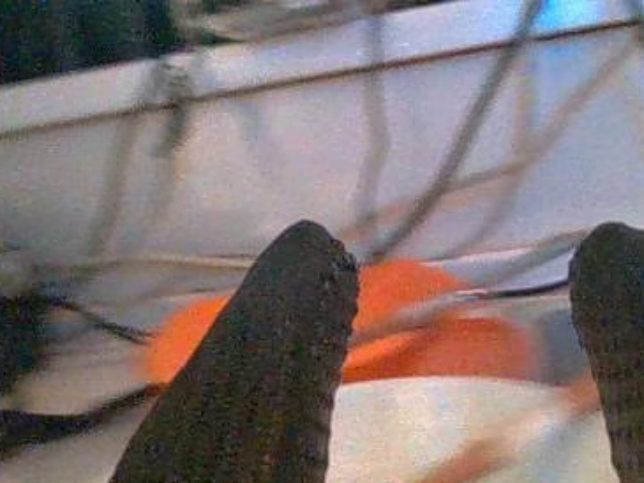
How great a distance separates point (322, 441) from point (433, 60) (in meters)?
0.50

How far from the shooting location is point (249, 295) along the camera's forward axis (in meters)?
0.08

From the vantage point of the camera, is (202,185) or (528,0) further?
(202,185)

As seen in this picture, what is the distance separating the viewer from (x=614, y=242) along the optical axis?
0.09 meters

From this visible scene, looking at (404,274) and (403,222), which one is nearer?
(404,274)

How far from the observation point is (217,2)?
24.89 inches

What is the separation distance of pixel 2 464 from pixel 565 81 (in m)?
0.46

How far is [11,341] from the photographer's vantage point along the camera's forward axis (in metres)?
0.59

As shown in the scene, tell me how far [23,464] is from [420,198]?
1.061 ft

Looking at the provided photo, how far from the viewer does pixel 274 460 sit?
0.06 m

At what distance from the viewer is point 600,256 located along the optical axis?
0.09 m

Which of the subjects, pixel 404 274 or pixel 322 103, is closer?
pixel 404 274

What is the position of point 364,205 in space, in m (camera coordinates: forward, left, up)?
(0.577, -0.034, 0.029)

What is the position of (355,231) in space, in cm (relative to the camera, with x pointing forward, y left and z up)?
(58.1, -2.7, 0.7)

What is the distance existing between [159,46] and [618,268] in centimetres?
60.1

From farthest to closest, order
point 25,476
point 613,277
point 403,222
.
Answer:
point 403,222, point 25,476, point 613,277

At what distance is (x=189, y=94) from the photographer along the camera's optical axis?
0.59m

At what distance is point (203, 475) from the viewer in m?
0.06

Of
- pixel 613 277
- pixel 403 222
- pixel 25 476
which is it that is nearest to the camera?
pixel 613 277

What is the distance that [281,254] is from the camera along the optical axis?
0.09 meters

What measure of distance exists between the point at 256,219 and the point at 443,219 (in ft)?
0.51

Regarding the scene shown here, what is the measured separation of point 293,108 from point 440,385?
381 mm

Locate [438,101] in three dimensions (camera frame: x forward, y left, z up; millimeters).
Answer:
(544, -90, 108)
